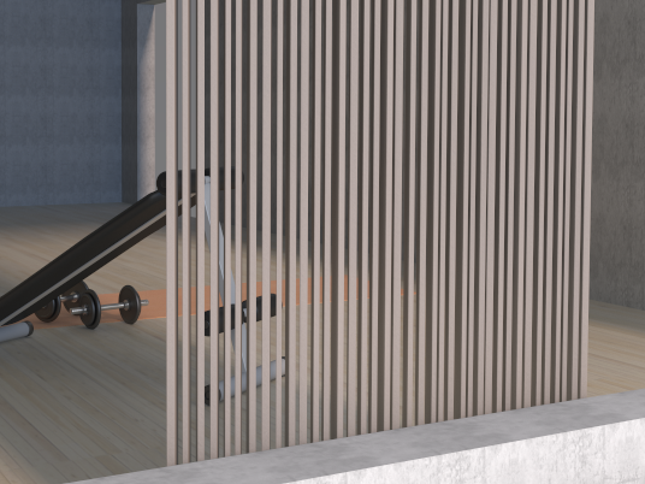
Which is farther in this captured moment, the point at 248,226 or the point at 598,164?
the point at 598,164

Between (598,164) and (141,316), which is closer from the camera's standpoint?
(141,316)

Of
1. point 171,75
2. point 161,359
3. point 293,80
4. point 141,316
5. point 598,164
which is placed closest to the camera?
point 171,75

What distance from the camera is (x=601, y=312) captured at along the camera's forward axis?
5208mm

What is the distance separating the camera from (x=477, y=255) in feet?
8.09

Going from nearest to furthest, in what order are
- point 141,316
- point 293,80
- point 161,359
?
point 293,80, point 161,359, point 141,316

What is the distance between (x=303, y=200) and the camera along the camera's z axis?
219 cm

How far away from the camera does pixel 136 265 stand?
658cm

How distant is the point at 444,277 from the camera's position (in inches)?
94.2

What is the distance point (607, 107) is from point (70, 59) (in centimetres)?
683

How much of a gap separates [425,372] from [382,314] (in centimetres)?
21

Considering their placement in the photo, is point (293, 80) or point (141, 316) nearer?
point (293, 80)

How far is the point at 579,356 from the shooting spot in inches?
105

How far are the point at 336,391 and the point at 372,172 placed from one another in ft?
1.54

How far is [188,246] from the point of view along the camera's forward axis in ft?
6.78

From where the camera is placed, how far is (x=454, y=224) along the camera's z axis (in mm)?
2398

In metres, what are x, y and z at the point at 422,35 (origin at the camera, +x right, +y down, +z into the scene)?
(0.22, -0.45, 2.30)

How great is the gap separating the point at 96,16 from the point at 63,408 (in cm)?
816

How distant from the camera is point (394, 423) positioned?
2371 millimetres

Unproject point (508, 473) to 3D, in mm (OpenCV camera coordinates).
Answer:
(382, 477, 2273)

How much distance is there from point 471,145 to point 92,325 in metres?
2.65

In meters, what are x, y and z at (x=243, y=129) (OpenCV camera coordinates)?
(-0.65, -0.93, 8.75)

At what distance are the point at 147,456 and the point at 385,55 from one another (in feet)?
4.40
